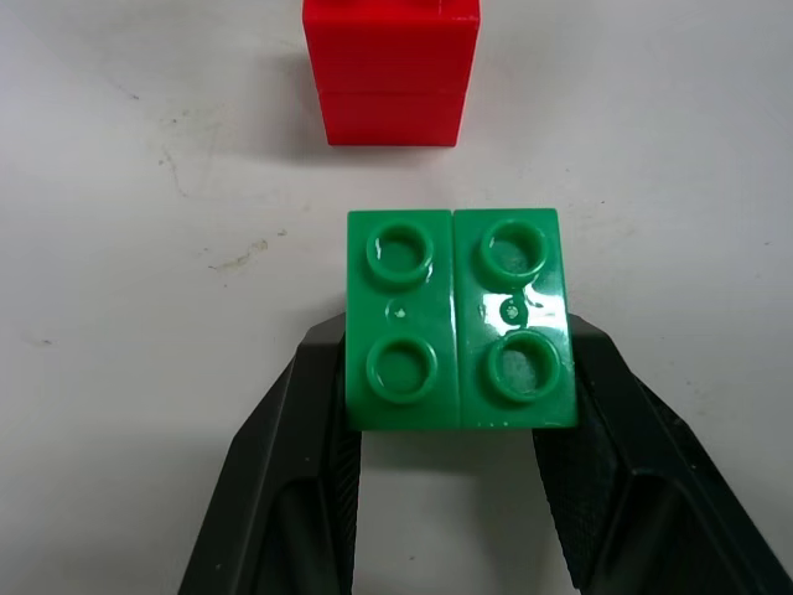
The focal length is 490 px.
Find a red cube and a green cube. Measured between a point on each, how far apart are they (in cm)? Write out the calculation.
Red cube: pixel (392, 61), depth ≈ 9.1 cm
Green cube: pixel (400, 371), depth ≈ 7.3 cm
Offset in the image plane ≈ 5.5 cm
Depth offset = 9.1 - 7.3 = 1.8 cm
Distance = √(offset in the image plane² + depth offset²) = √(5.5² + 1.8²) = 5.8 cm
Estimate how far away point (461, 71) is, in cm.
9.3
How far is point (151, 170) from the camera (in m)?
0.12
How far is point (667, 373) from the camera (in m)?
0.10
